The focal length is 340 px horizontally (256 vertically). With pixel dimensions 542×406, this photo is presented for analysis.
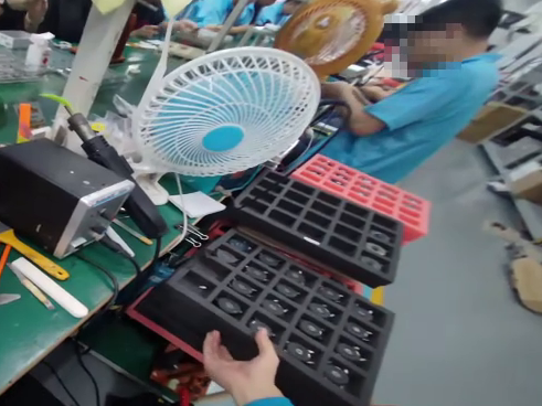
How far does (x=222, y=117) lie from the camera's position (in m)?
0.500

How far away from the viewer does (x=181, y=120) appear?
0.490m

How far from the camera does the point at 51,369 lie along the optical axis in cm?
85.6

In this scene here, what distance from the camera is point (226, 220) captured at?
954 millimetres

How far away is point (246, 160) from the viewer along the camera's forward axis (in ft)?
1.994

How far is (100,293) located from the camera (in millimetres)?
390

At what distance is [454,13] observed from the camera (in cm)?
179.1

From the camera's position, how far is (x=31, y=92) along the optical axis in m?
1.000

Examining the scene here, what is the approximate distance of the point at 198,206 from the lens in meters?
0.705
